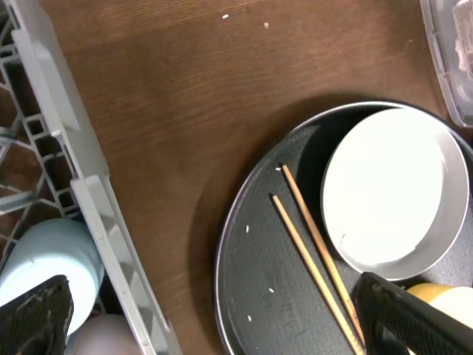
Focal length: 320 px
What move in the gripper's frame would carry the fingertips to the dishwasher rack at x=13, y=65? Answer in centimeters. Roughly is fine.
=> 17 cm left / 4 cm up / 22 cm forward
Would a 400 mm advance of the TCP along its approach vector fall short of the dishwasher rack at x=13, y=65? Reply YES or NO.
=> NO
